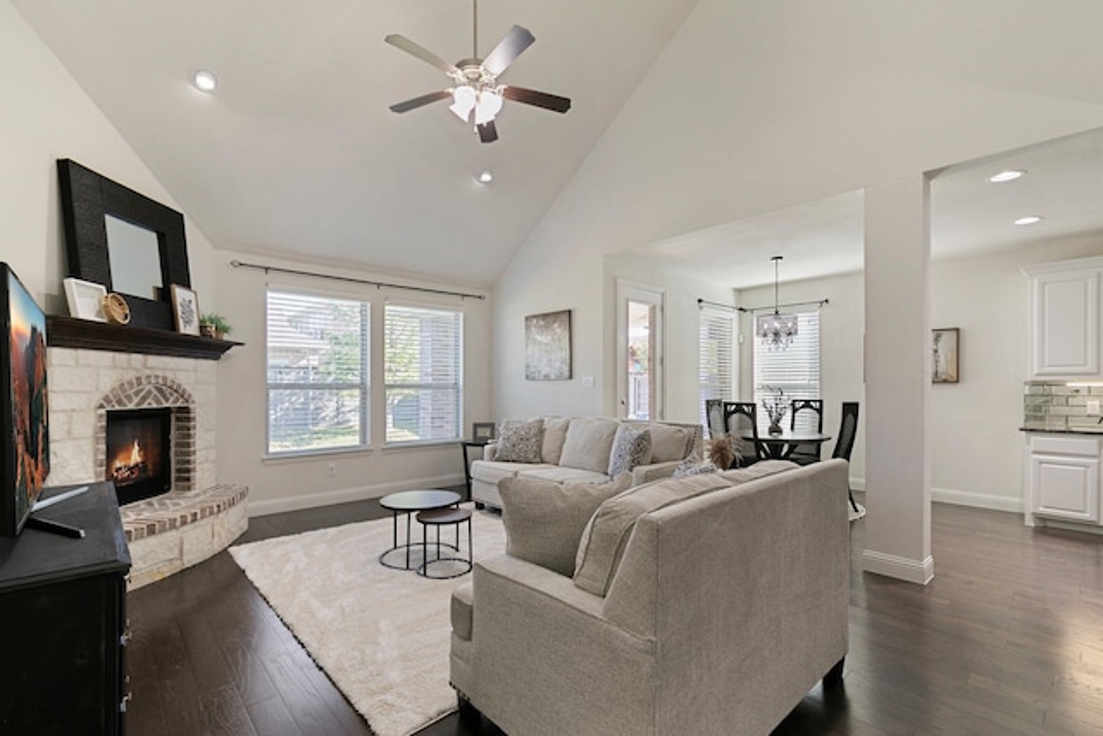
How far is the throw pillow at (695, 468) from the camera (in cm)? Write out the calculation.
Opposite edges: (672, 475), (717, 468)
Real size ≈ 19.7 cm
Apparent size = √((717 − 672)² + (475 − 468)²) = 46 px
Focal length ≈ 530 px
Depth = focal length × real size ÷ apparent size = 530 × 19.7 ÷ 46 = 227.0 cm
